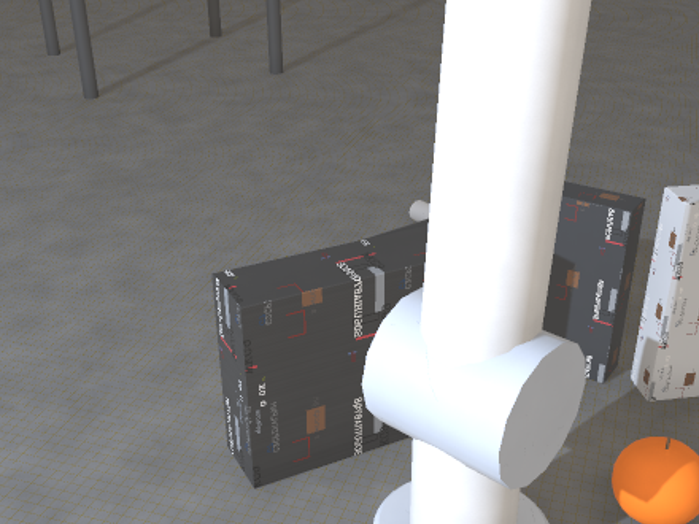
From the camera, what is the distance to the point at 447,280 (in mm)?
507

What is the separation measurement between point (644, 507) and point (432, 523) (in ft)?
0.558

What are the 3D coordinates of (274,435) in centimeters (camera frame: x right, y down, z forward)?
(-5.9, 13.7, 69.4)

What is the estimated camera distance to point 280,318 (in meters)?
0.652

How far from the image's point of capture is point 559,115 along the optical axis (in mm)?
466

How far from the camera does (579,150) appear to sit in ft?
4.680

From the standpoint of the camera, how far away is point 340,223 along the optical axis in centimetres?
117.8

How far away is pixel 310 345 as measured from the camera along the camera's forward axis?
675mm

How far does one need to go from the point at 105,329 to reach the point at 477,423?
21.27 inches

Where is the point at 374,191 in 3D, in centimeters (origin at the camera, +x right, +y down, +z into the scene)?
(3.5, -10.0, 127.6)

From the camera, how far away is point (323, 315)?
2.195 ft

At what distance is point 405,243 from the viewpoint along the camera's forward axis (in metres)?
0.726

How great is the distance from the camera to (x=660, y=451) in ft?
2.126

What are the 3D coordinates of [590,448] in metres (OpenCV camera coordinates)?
(0.205, 0.159, 0.752)
